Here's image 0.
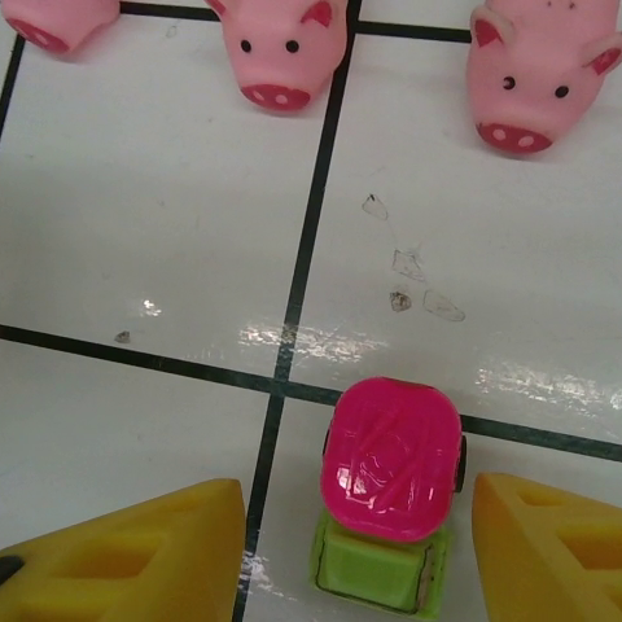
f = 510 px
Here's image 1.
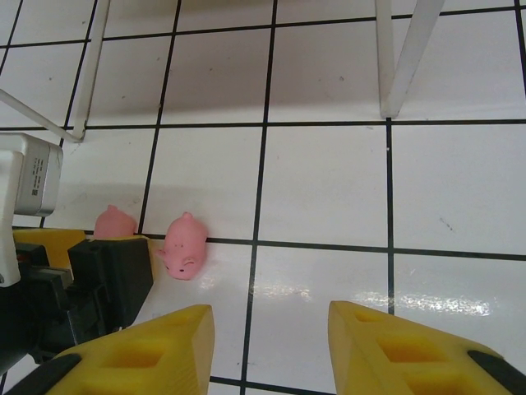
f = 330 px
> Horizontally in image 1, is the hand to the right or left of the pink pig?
Right.
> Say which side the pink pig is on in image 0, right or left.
Right.
